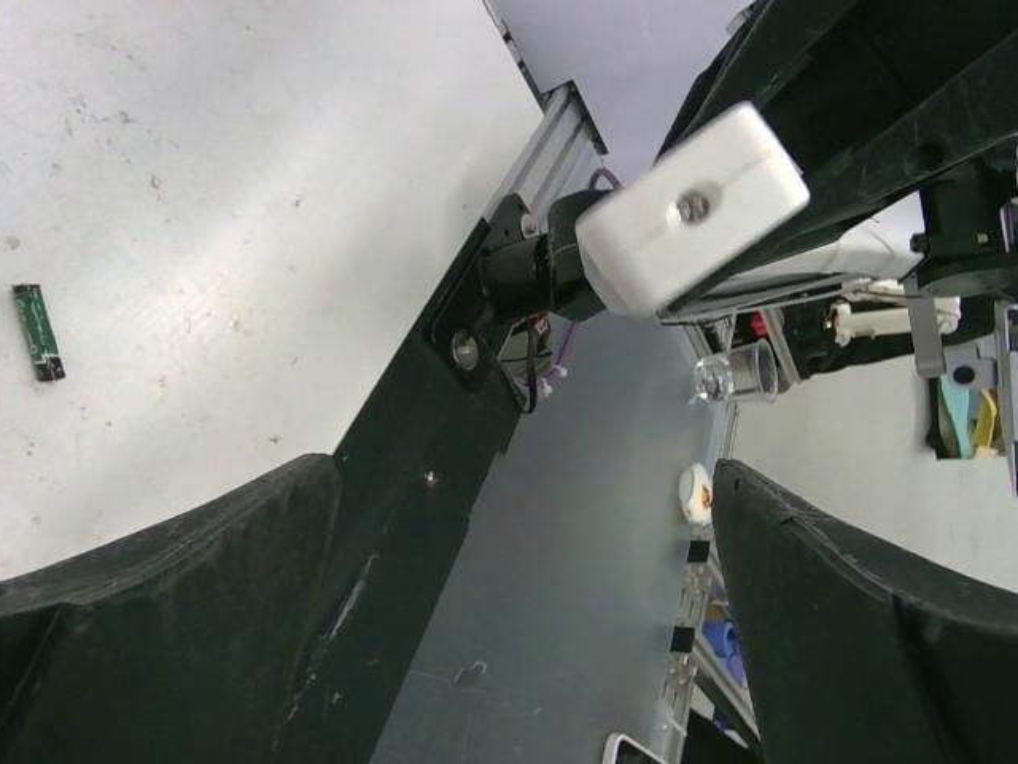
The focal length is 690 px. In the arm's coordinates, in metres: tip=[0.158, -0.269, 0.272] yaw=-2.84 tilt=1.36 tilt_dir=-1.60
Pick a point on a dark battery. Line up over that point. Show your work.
Dark battery: at (27, 295)
Where the gripper would land: (14, 526)
Offset right in the picture ≈ -0.018 m
Offset up in the picture ≈ 0.097 m
Picture right, in the arm's axes = (cos(yaw), sin(yaw)) = (cos(-2.84), sin(-2.84)) = (-0.955, -0.297)
Picture up, in the arm's axes = (-sin(yaw), cos(yaw)) = (0.297, -0.955)
Move = offset right × picture right + offset up × picture up = -0.018 × (-0.955, -0.297) + 0.097 × (0.297, -0.955) = (0.046, -0.087) m
Goal = tip + move = (0.158, -0.269) + (0.046, -0.087) = (0.204, -0.356) m
Length of the move = √(0.046² + (-0.087)²) = 0.098 m
Already lined up (within 0.02 m)? 0.098 ≥ 0.02, so no
